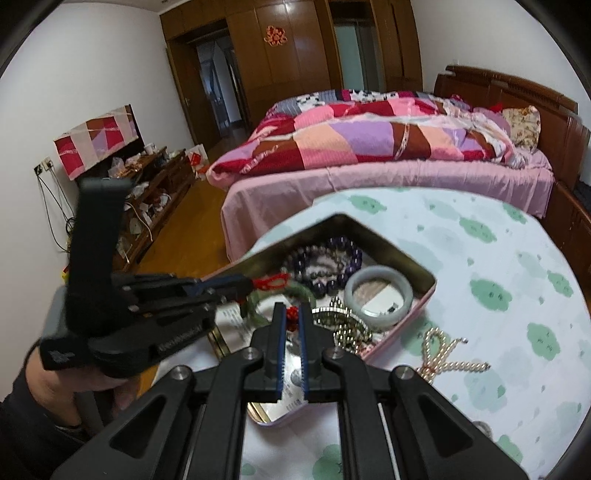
what depth is the pearl bow near (443, 355) at
In cm, please. Round it. -> 16
Could you figure out which of the cluttered low cabinet near (148, 192) and the open pink tin near (414, 314) is farther away? -> cluttered low cabinet
Report the depth value at the bed near (369, 155). In cm, please. Round it. -> 77
Looking at this photo, what's the depth of the spot at (351, 166)? In cm, please. Round it. -> 78
